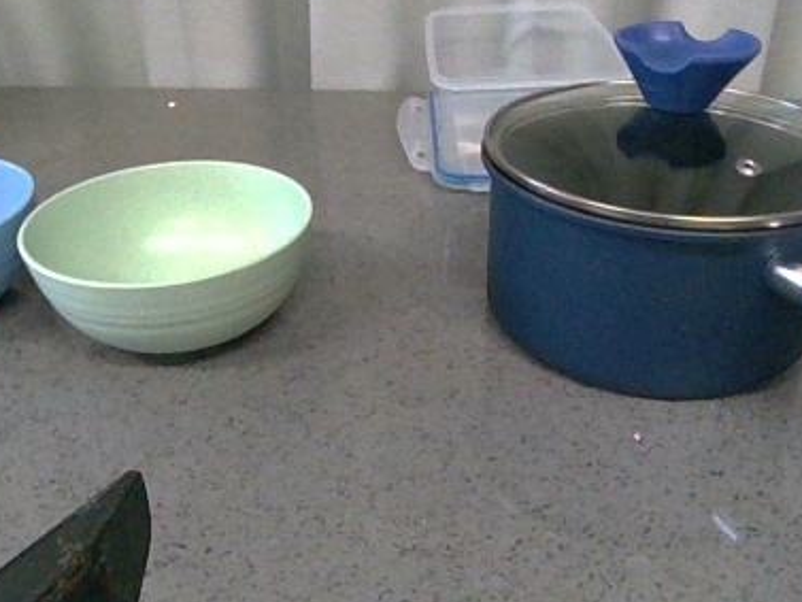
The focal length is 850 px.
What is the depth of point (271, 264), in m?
0.37
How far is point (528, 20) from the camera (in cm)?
71.1
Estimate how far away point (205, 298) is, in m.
0.36
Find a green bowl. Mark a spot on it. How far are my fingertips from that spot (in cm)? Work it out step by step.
Where the fingertips would meet: pixel (480, 496), depth ≈ 10.0 cm
Green bowl: pixel (160, 258), depth ≈ 44.7 cm
Forward = object depth − fingertip depth = 44.7 − 10.0 = 34.7 cm
Right of the fingertips ≈ -14.2 cm
Down from the fingertips ≈ -4.8 cm
Straight-line distance = √(forward² + right² + down²) = √(34.7² + (-14.2)² + (-4.8)²) = 37.8 cm
